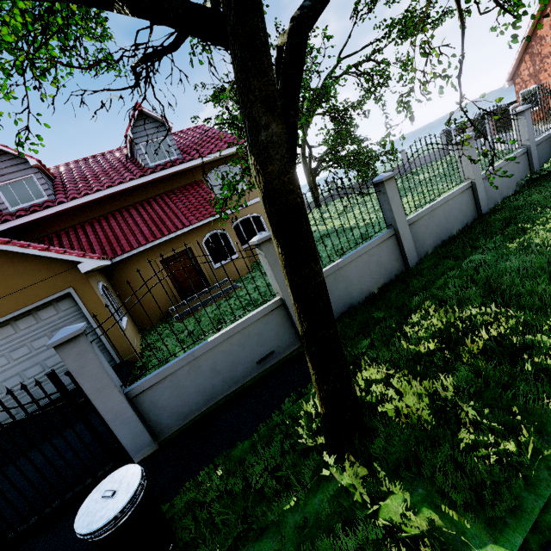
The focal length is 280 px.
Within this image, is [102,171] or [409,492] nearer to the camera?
[409,492]

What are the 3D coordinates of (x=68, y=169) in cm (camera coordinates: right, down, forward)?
(-1140, -585, 1516)

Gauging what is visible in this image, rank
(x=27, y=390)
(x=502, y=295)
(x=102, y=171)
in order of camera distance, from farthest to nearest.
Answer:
(x=102, y=171) > (x=502, y=295) > (x=27, y=390)

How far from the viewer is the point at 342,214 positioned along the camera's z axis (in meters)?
19.5

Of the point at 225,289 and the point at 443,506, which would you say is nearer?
the point at 443,506

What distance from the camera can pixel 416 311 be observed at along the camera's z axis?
5281 millimetres

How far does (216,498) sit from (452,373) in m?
3.46

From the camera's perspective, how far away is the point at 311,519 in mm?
2770

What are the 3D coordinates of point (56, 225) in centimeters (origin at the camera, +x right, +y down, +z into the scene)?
(-972, -224, 1223)

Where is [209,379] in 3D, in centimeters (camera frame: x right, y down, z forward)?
(-125, 197, 524)

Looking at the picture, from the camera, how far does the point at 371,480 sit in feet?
9.45

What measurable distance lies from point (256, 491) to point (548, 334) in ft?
14.0

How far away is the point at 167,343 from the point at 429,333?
24.1 feet

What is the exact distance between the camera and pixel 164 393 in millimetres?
4898

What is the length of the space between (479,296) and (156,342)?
920 cm

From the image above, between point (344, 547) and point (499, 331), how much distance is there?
3377 mm

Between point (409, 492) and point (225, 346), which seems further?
point (225, 346)

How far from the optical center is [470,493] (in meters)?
2.55

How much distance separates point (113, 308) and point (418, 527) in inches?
374

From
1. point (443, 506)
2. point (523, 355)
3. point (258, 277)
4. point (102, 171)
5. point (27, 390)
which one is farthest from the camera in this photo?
point (102, 171)

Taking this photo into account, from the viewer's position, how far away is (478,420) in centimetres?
308

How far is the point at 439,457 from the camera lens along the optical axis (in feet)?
9.38

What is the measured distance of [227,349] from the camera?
5.37 m
